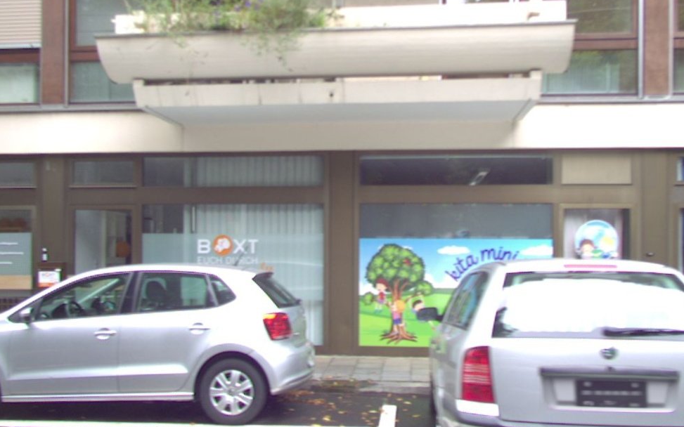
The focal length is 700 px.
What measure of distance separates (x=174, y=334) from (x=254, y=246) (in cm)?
364

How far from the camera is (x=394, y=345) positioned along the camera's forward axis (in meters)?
9.53

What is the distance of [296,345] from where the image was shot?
651 centimetres

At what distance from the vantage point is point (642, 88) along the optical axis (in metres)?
9.40

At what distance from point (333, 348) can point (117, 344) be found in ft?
12.9

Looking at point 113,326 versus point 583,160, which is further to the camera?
point 583,160

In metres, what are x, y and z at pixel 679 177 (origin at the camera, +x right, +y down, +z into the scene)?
(4.44, -0.46, 9.21)

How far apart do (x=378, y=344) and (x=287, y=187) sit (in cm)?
245

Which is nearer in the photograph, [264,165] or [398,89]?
[398,89]

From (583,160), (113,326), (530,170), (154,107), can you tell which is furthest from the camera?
(530,170)

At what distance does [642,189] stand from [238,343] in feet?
19.7

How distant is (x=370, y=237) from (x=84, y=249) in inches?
174

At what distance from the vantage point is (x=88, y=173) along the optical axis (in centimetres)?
1081

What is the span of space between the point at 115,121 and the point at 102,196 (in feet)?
3.45

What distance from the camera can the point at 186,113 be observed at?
8913 millimetres

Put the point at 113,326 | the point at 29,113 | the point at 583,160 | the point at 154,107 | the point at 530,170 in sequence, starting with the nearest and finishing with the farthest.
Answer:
the point at 113,326, the point at 154,107, the point at 583,160, the point at 29,113, the point at 530,170

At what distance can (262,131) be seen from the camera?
974 cm

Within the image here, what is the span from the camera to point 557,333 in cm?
431

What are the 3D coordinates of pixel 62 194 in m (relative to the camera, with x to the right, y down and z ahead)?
(-3.99, -0.27, 10.08)

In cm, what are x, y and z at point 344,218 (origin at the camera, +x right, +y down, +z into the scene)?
(4, 8, 967)

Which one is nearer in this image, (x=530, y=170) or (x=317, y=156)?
(x=317, y=156)

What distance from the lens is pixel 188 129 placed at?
9.85m

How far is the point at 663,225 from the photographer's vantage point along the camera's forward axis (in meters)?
9.25
